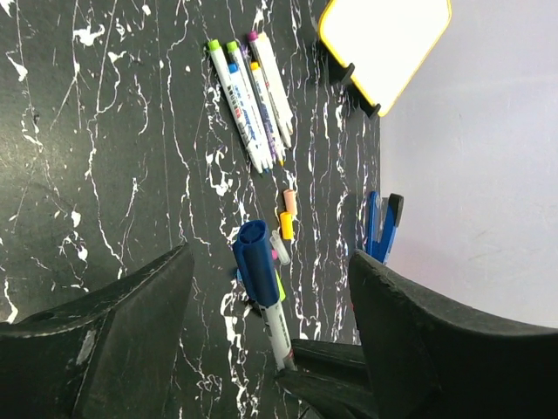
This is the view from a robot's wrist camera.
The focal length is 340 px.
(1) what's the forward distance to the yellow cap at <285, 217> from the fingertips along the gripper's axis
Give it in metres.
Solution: Projected onto the approach axis, the distance from the fingertips to the yellow cap at <285, 217> comes to 0.168 m.
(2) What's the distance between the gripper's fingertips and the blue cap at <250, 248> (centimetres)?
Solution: From the fingertips, the distance to the blue cap at <250, 248> comes to 2.5 cm.
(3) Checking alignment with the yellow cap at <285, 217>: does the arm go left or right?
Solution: The side of the gripper that the yellow cap at <285, 217> is on is the right.
